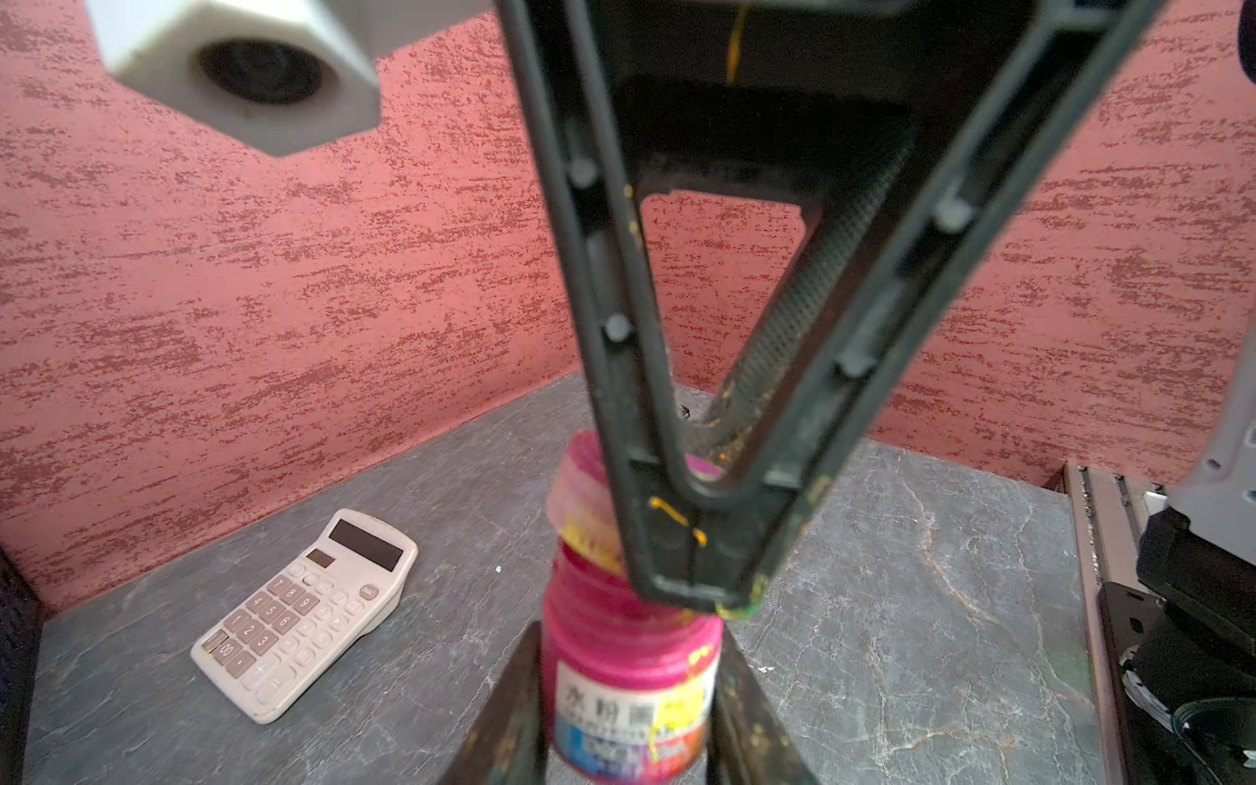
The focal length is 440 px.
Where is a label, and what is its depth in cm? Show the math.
Position in the image: (625, 734)
Opposite edges: (555, 721), (707, 718)
Size in pixels = sqrt((707 - 555)^2 + (721 - 718)^2) = 152 px
Physical size: about 2.4 cm
Depth = focal length * physical size / size in pixels = 440 * 2.4 / 152 = 6.9 cm
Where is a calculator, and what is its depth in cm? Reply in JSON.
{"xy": [277, 642], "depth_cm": 34.6}
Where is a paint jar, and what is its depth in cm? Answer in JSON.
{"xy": [630, 655], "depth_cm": 6.4}
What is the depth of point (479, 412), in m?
0.743
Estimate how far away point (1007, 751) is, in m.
0.278
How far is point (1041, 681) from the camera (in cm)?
31.4
